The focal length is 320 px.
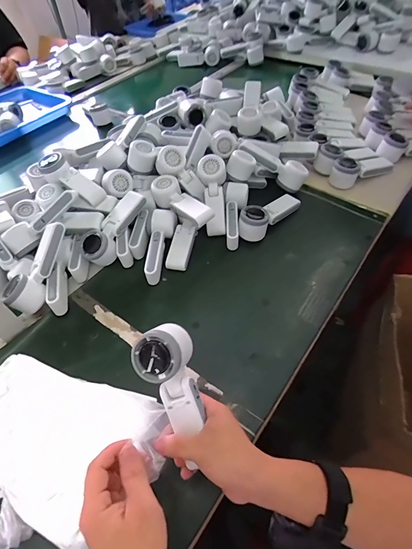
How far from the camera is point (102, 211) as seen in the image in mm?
650

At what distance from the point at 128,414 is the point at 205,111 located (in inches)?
28.19

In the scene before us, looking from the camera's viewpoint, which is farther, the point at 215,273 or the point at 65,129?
the point at 65,129

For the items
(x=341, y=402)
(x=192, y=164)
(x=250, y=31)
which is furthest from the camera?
(x=250, y=31)

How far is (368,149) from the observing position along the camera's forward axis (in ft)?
2.73

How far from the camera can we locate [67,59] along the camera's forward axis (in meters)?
1.25

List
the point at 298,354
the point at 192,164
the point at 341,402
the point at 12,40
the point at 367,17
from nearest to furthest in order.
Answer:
1. the point at 298,354
2. the point at 192,164
3. the point at 341,402
4. the point at 367,17
5. the point at 12,40

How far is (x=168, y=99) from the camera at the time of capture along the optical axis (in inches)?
35.08

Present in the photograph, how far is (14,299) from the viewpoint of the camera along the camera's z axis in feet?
1.78

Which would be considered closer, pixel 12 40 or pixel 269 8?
pixel 269 8

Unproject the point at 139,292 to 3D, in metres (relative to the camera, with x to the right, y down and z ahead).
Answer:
(-0.126, 0.034, 0.615)

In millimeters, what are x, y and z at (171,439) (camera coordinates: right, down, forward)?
(-37, 178, 348)

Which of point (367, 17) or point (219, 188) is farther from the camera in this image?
point (367, 17)

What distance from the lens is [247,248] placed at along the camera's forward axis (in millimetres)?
669

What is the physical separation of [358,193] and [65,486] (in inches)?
30.26

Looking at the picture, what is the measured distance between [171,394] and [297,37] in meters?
1.30

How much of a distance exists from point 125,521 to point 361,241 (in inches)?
24.22

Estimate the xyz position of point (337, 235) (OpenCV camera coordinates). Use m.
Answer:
(0.276, -0.081, 0.676)

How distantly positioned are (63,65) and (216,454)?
1.47 m

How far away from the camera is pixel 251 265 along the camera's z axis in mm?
644

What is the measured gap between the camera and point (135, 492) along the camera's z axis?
11.72 inches

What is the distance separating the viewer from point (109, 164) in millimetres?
740

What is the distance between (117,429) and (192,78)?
4.518 feet
